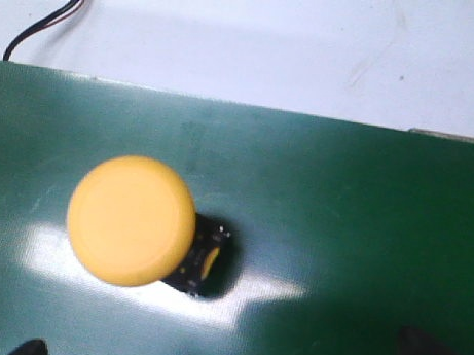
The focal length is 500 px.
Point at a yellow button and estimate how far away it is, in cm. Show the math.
Location: (130, 219)
Opposite edges: (131, 155), (131, 286)
Size in the image = 286 - 155 = 131 px
Actual size ~ 3.8 cm
Distance = focal length * actual size / size in the image = 500 * 3.8 / 131 = 14.5 cm
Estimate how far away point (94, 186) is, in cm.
14.5
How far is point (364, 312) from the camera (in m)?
0.20
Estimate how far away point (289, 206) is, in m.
0.21
